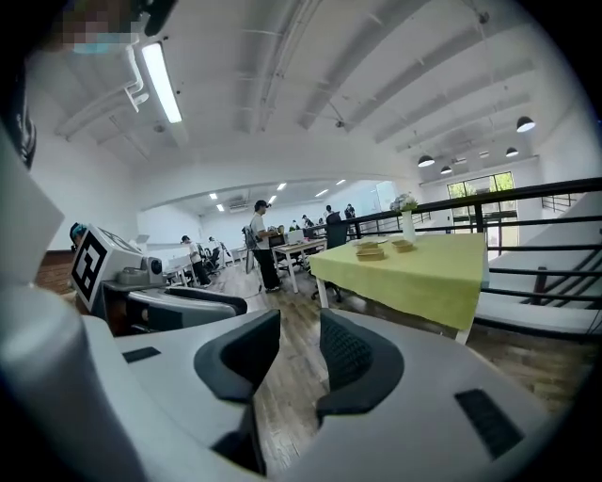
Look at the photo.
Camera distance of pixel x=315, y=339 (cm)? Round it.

114

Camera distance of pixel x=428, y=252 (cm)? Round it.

61

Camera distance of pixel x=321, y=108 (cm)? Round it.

235

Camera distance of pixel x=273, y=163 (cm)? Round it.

287

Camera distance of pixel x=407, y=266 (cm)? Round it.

55

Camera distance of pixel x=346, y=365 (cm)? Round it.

7

